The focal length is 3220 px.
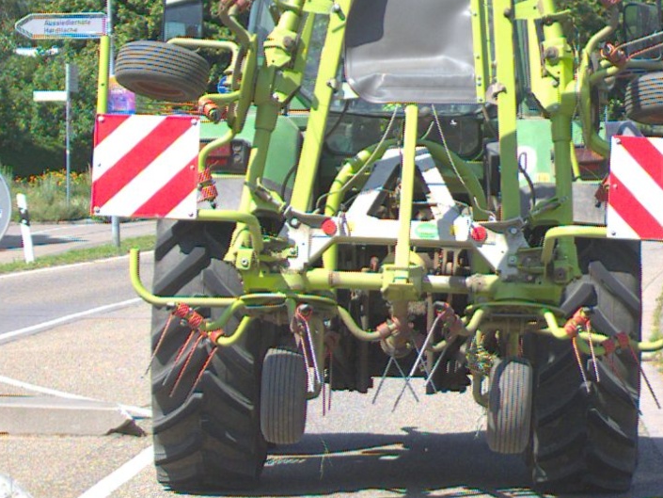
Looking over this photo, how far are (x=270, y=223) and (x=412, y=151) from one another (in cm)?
114

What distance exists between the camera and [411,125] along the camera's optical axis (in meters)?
15.1

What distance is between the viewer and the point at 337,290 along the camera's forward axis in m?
13.2

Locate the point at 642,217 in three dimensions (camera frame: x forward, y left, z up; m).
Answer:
(12.53, -1.21, 0.12)

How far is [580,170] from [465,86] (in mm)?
728

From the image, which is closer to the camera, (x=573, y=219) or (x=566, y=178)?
(x=573, y=219)

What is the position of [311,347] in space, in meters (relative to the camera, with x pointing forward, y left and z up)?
(15.17, 0.09, -0.46)

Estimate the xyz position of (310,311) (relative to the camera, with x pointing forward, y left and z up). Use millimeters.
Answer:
(13084, 83, -252)

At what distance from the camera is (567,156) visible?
14.6m

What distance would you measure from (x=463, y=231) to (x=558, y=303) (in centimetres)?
59

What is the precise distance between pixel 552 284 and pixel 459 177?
107cm

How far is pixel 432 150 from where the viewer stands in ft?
45.6

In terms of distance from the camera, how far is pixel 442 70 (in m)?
12.6

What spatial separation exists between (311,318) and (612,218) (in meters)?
1.99

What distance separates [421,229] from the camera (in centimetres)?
1281

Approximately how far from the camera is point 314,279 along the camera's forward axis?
13182mm

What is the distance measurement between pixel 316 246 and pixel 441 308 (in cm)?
57

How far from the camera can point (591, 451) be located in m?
14.6

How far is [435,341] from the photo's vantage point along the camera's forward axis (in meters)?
14.7
